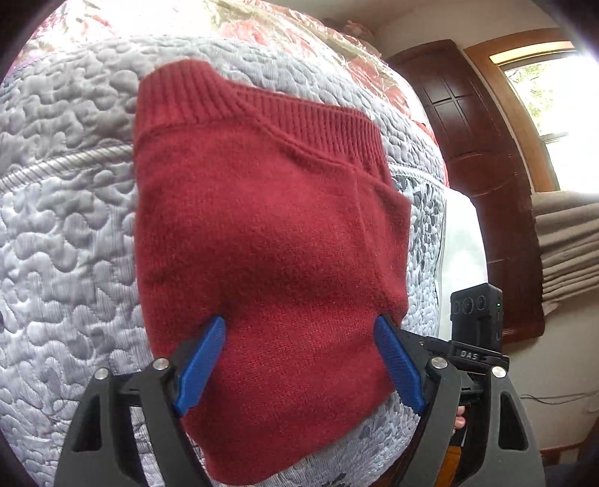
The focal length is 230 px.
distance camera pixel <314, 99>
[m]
0.190

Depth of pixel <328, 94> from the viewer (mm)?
200

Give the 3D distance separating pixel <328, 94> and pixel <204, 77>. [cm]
14.1

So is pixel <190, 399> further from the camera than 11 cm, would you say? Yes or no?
no

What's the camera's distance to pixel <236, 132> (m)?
0.124

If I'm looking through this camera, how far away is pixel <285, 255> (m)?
0.131

